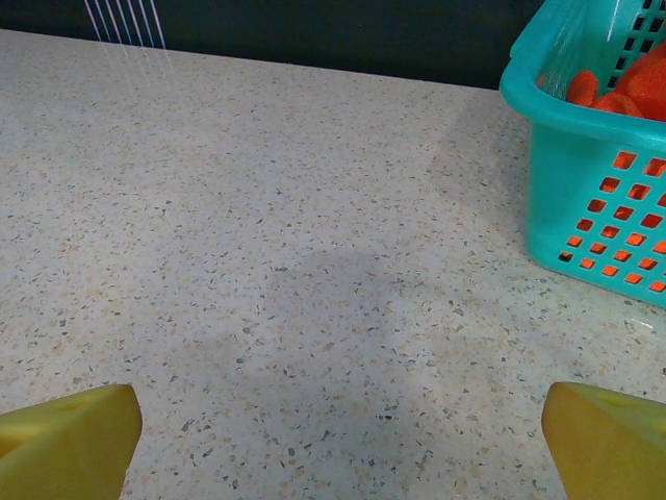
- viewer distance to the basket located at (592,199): 17.6 cm
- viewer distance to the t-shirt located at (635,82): 24.2 cm
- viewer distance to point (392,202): 27.8 cm
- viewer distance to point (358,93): 39.9 cm
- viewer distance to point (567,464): 8.5 cm
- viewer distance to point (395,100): 38.6 cm
